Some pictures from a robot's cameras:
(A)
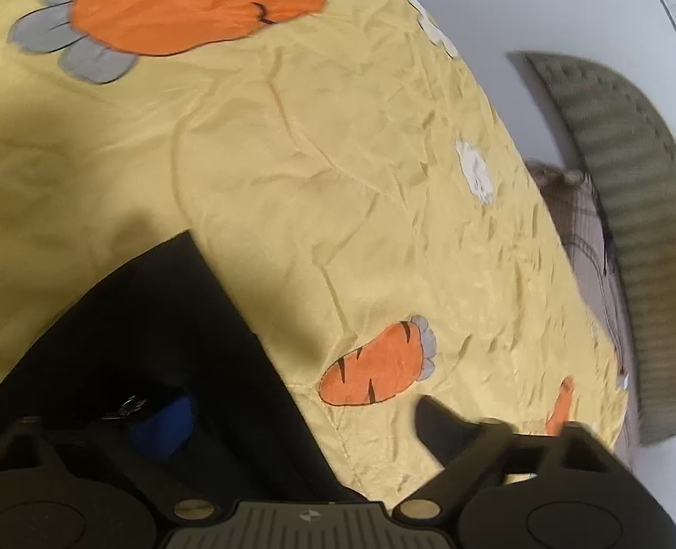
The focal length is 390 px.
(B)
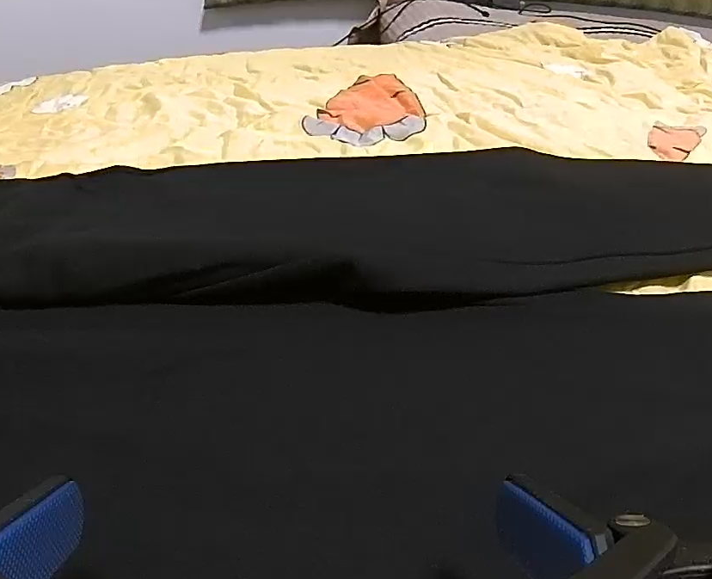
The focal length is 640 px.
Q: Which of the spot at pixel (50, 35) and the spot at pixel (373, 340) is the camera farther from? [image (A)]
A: The spot at pixel (373, 340)
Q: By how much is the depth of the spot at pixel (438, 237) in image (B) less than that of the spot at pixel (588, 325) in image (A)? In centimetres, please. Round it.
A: 22 cm
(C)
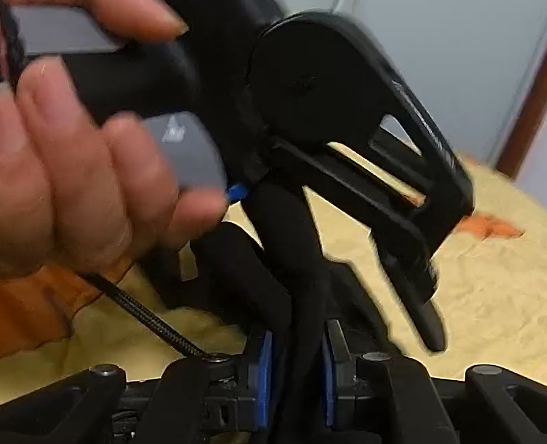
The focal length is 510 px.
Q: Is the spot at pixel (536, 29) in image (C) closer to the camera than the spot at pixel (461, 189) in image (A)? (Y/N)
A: N
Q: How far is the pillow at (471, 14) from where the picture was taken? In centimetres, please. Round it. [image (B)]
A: Approximately 111 cm
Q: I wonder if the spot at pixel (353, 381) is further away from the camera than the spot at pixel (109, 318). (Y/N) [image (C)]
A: N
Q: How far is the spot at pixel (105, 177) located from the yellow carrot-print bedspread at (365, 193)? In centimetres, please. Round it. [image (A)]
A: Approximately 15 cm
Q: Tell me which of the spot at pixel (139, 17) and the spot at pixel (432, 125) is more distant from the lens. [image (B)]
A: The spot at pixel (139, 17)
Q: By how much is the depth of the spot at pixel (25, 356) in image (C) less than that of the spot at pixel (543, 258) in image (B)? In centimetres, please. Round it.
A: 11 cm
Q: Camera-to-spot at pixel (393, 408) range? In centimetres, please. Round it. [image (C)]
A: Approximately 7 cm
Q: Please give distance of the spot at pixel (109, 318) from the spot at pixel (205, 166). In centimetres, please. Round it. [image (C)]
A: Approximately 12 cm
